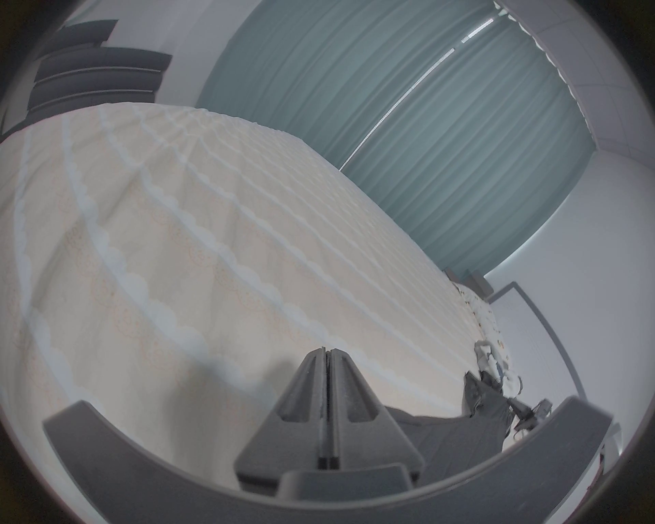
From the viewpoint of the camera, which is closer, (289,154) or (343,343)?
(343,343)

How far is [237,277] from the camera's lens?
15.0 centimetres

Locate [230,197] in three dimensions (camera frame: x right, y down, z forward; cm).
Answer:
(-12.9, -8.6, 21.0)

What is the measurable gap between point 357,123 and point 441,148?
67.1 centimetres

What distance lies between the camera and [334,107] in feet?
3.621

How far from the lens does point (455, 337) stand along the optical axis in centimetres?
46.7

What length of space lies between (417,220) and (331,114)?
3.677ft

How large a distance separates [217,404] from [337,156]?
154.1 cm

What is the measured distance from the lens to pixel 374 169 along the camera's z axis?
1.281 metres

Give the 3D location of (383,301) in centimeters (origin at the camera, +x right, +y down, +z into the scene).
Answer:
(9.9, 7.0, 29.9)

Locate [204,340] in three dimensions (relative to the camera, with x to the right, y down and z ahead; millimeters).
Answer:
(-84, 54, 100)

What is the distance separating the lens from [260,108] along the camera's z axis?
1203mm

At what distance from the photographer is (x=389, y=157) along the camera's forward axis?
120.9 centimetres

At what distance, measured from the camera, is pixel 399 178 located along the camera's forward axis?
4.154ft

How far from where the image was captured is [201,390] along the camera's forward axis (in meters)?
0.079

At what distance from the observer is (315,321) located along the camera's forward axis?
17.7cm

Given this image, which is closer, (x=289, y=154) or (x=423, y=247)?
(x=289, y=154)

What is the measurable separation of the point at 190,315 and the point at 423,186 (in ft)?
5.167

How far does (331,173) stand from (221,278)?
2.636 feet

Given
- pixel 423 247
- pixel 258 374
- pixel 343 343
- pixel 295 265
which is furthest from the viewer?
pixel 423 247

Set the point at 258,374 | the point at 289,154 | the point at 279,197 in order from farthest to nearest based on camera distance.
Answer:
the point at 289,154 → the point at 279,197 → the point at 258,374

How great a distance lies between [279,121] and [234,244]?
5.312 ft

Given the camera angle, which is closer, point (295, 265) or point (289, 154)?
point (295, 265)
